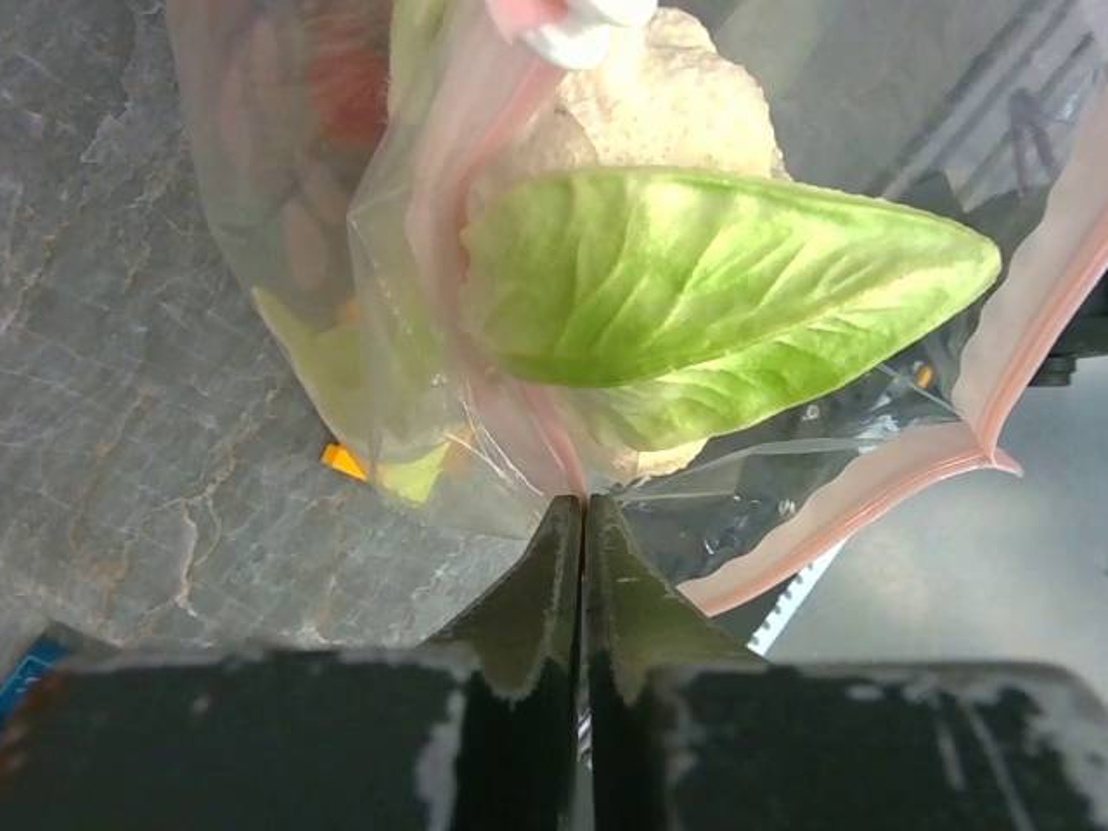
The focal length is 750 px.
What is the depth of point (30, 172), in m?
0.261
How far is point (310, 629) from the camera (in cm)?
30.8
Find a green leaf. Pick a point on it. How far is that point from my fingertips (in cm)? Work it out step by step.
Where the fingertips would meet: pixel (583, 511), depth ≈ 14.9 cm
Green leaf: pixel (691, 293), depth ≈ 11.0 cm
Ahead = object depth − fingertip depth = 11.0 − 14.9 = -3.9 cm
Right of the fingertips ≈ 1.6 cm
Down from the fingertips ≈ -3.7 cm
Straight-line distance = √(ahead² + right² + down²) = √((-3.9)² + 1.6² + (-3.7)²) = 5.6 cm
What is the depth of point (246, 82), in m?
0.290
